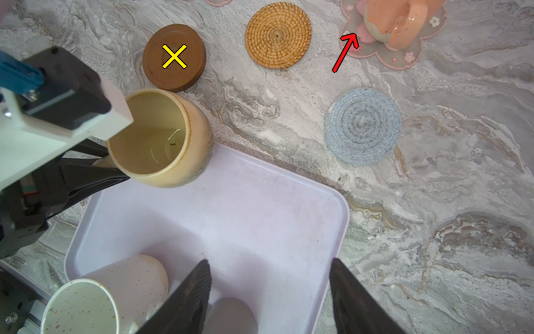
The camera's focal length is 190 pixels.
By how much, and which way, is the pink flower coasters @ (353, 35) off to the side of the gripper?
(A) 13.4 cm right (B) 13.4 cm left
(A) 13.4 cm right
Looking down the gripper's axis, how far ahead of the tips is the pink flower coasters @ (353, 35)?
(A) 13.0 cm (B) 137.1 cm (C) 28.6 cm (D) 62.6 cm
(C) 28.6 cm
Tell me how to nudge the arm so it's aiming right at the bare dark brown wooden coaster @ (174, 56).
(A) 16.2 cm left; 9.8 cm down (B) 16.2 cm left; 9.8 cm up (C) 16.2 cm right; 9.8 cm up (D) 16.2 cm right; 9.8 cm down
(B) 16.2 cm left; 9.8 cm up
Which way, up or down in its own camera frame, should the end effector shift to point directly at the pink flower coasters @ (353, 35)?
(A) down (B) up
(B) up
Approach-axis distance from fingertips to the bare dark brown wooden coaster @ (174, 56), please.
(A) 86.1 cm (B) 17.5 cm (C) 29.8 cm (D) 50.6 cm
(C) 29.8 cm
